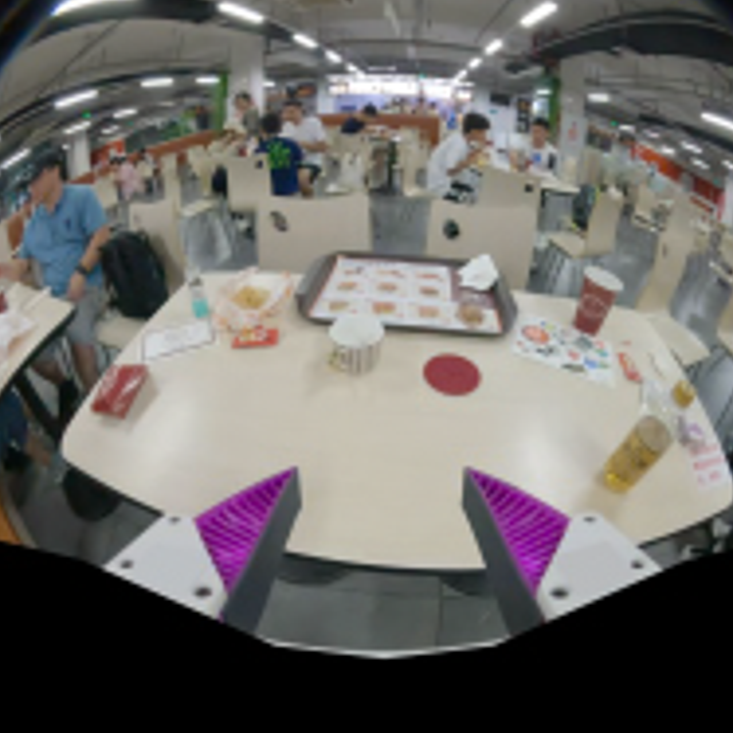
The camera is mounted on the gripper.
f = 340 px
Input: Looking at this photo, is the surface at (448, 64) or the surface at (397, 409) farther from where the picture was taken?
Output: Looks like the surface at (448, 64).
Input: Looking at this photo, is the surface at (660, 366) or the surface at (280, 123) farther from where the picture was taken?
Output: Looks like the surface at (280, 123).
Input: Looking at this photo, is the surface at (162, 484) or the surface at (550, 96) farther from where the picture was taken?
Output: Looks like the surface at (550, 96).
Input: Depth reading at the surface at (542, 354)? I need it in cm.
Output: Approximately 55.6cm.
